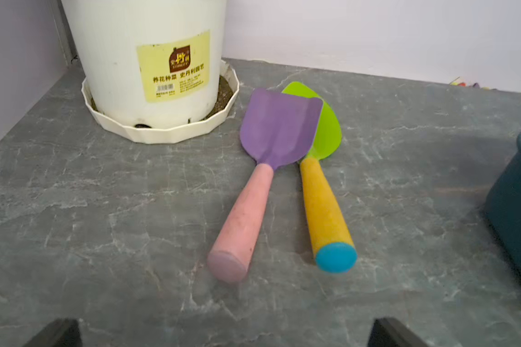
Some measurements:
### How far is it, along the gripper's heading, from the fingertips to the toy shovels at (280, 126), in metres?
about 0.221 metres

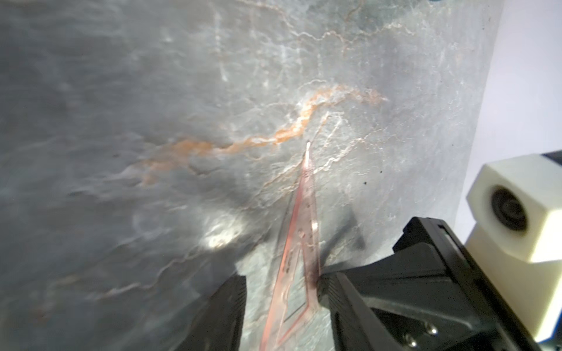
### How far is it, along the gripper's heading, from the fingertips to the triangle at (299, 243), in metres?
about 0.028 metres

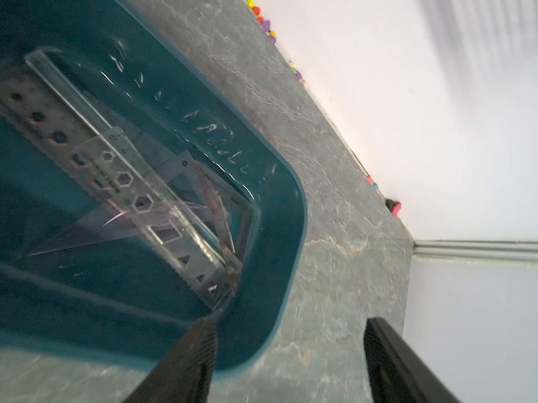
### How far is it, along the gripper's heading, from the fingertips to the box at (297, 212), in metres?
about 0.142 metres

